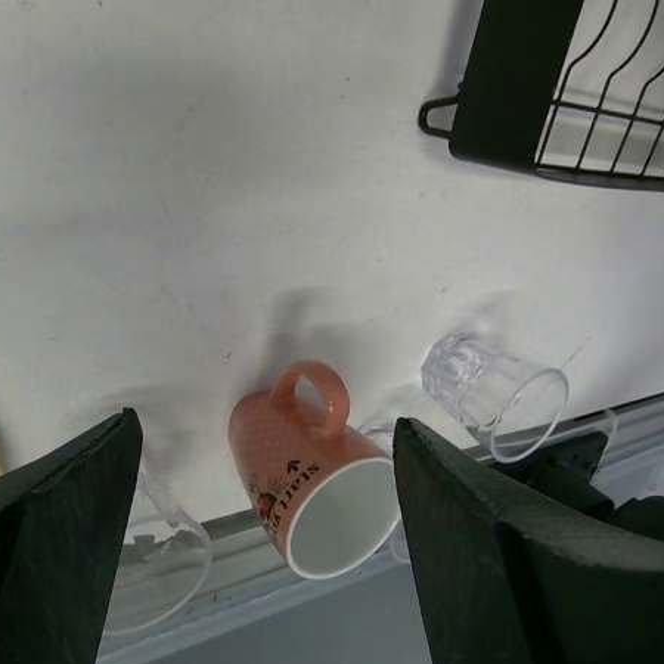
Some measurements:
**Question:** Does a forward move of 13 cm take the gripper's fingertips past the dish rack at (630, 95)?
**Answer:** Nope

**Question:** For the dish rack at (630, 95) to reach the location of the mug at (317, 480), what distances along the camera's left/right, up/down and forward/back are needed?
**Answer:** Left 19.8 cm, down 21.4 cm and back 10.6 cm

